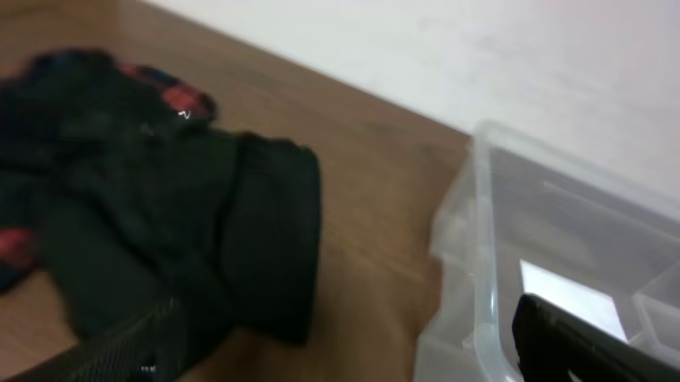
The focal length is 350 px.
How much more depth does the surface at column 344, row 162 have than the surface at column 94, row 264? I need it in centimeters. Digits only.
23.2

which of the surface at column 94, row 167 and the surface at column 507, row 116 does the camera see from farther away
surface at column 507, row 116

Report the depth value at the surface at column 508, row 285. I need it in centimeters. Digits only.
38.3

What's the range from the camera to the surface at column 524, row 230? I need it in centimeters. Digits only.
41.8

